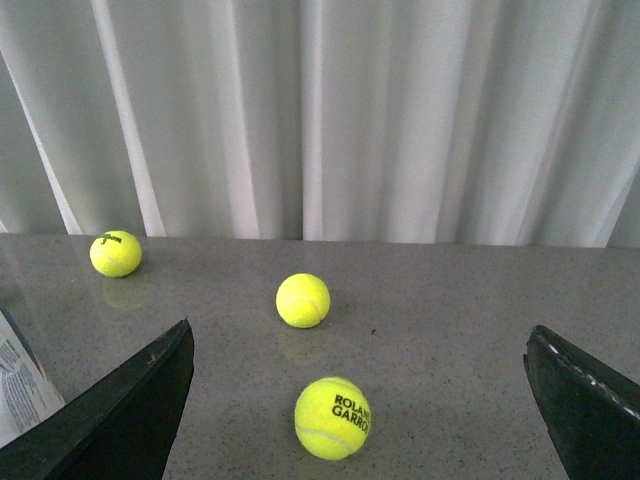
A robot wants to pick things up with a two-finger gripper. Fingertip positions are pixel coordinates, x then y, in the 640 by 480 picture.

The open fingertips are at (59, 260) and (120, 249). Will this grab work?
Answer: No

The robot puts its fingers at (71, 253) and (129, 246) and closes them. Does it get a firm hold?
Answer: No

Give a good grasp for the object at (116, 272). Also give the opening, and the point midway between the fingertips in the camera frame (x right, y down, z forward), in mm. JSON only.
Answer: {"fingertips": [[86, 261], [146, 250]], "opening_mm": 83, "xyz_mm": [-301, 16, 587]}

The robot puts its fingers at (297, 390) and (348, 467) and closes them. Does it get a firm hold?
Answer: Yes

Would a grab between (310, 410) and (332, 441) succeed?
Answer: No

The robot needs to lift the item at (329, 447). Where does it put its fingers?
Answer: [[282, 417], [382, 424]]

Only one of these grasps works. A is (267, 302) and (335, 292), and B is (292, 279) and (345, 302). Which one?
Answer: A

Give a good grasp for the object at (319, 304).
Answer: [[273, 313], [332, 292]]

